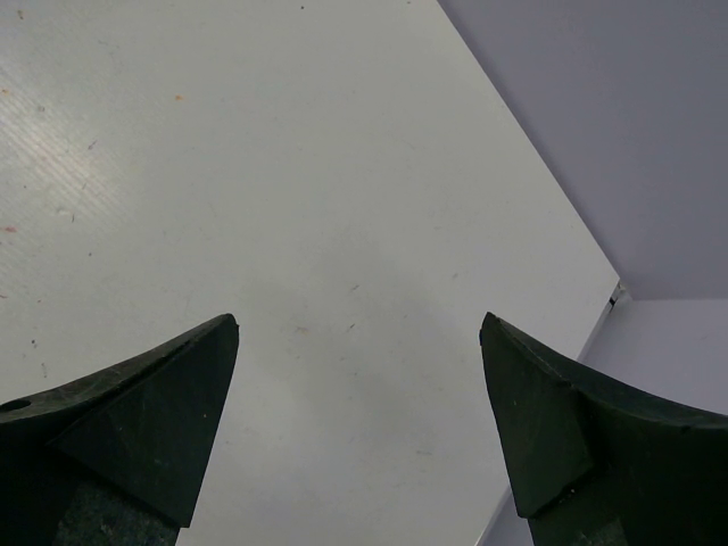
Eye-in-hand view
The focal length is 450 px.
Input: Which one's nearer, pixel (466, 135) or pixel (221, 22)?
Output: pixel (221, 22)
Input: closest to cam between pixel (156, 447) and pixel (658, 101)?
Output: pixel (156, 447)
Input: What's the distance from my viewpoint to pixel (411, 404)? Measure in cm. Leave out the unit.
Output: 44.1
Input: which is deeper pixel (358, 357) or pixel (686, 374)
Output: pixel (686, 374)
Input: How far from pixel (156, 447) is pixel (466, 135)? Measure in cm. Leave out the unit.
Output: 46.6
